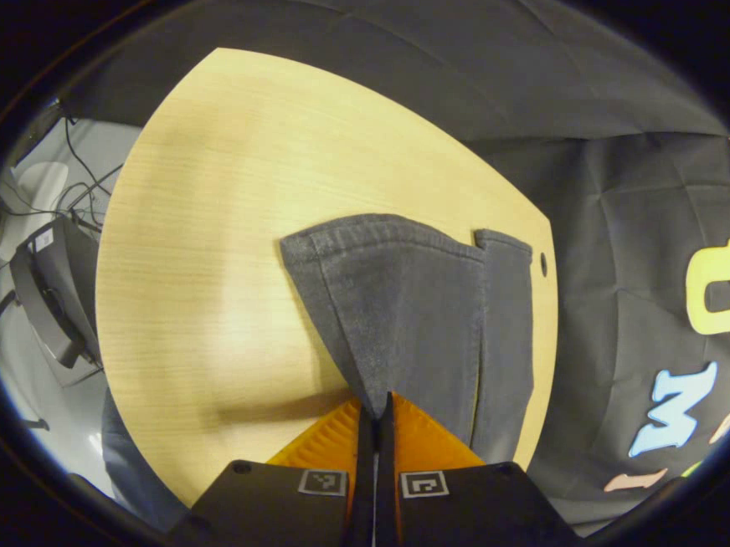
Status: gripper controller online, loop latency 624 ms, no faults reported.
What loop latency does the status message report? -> 624 ms
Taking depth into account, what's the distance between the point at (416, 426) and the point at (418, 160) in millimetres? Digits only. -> 277
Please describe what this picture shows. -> A gripper with orange fingers holds part of a dark grey garment lying on a light wooden table, with black fabric and colourful letters beyond it.
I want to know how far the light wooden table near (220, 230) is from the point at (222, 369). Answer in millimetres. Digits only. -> 92
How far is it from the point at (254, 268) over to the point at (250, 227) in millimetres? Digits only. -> 29
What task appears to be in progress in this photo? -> Handling or folding a garment
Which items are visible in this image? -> Gripper, dark garment, wooden table, black fabric, colourful letters, cables
